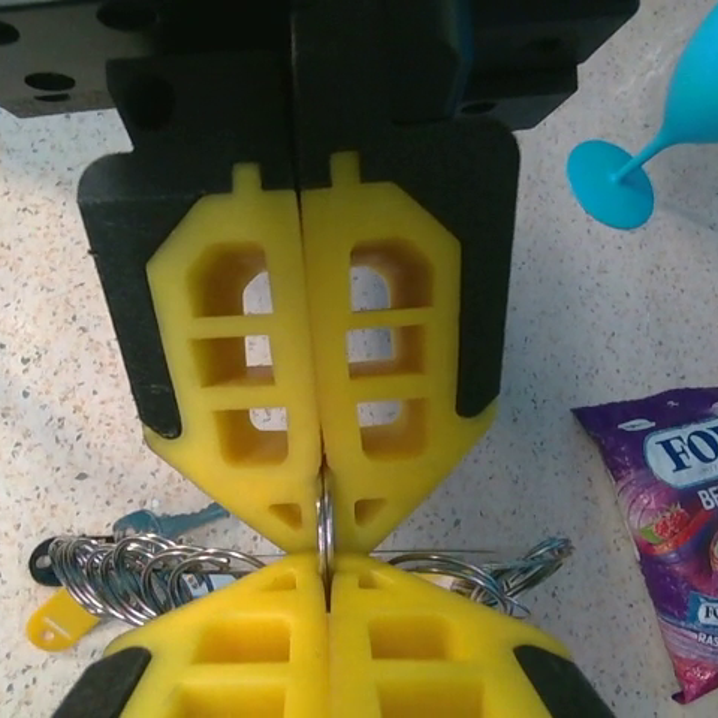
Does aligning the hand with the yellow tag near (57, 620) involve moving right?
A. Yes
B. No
B. No
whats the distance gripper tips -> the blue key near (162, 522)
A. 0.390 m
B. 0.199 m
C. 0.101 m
B. 0.199 m
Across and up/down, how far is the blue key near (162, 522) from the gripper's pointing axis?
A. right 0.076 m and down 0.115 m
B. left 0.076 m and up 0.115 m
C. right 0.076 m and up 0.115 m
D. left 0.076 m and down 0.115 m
D. left 0.076 m and down 0.115 m
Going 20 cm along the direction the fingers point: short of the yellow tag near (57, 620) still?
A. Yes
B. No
B. No
